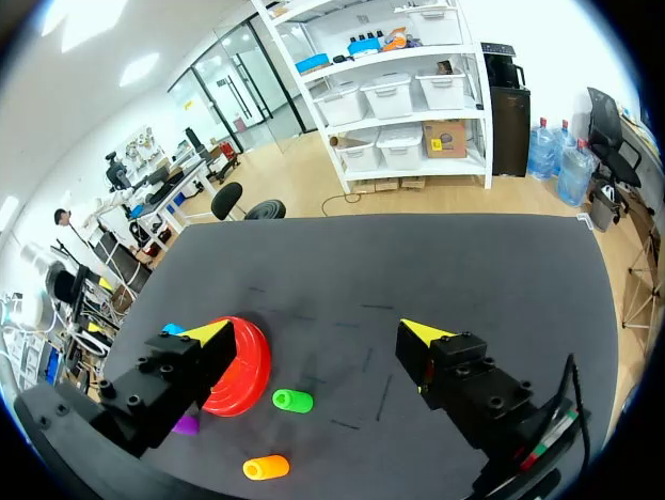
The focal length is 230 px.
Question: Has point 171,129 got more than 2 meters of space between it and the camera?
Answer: Yes

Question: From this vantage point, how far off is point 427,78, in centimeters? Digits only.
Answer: 88.5

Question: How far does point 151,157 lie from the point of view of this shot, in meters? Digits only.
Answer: 3.176

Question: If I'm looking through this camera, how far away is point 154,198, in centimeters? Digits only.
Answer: 144.6

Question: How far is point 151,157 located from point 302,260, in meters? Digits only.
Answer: 4.916

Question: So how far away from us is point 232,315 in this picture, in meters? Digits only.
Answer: 0.374

